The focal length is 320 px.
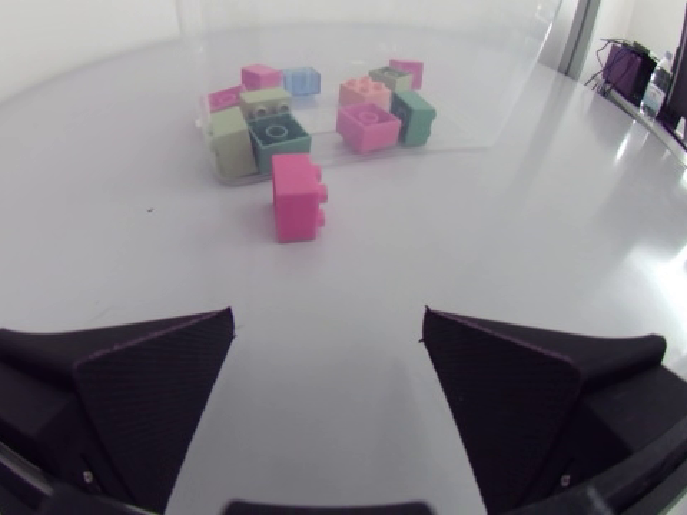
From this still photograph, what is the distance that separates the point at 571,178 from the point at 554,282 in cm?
15.3

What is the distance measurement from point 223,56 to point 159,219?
95 millimetres

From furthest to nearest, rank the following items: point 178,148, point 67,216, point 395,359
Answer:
1. point 178,148
2. point 67,216
3. point 395,359

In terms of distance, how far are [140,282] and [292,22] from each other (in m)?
0.14

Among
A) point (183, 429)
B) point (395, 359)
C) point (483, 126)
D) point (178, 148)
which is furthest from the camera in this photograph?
point (483, 126)

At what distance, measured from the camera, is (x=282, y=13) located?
0.374 feet

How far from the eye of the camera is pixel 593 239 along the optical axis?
194 millimetres

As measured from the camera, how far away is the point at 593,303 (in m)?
0.16

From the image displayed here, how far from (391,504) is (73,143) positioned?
339 mm

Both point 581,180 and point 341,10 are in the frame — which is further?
point 581,180

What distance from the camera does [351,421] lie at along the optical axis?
0.11 meters

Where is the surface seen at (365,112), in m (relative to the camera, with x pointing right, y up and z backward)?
(0.014, 0.086, -0.179)

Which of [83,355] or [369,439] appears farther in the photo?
[369,439]

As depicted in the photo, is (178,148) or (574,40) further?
(574,40)

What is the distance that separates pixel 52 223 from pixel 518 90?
349 millimetres

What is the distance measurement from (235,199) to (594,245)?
25.3cm

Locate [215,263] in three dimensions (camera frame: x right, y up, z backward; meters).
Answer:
(-0.061, -0.004, -0.148)

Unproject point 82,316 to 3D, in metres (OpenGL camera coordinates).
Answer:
(-0.124, -0.031, -0.117)

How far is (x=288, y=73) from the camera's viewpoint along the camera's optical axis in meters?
0.14

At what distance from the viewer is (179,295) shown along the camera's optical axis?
0.439ft

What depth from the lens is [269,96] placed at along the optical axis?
0.15 metres

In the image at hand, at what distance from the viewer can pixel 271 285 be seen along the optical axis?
0.474 feet

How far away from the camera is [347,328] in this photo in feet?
0.45
